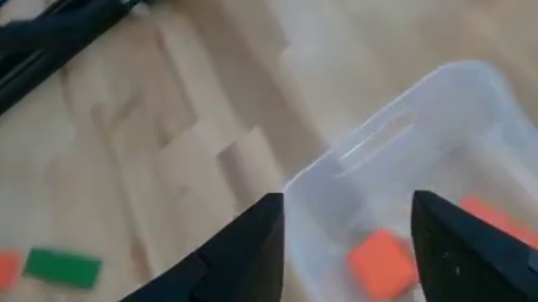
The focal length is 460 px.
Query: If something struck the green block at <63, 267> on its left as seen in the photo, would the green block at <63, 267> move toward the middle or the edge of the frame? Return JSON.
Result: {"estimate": "the middle"}
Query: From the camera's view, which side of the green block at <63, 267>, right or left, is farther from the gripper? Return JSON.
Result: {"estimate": "left"}
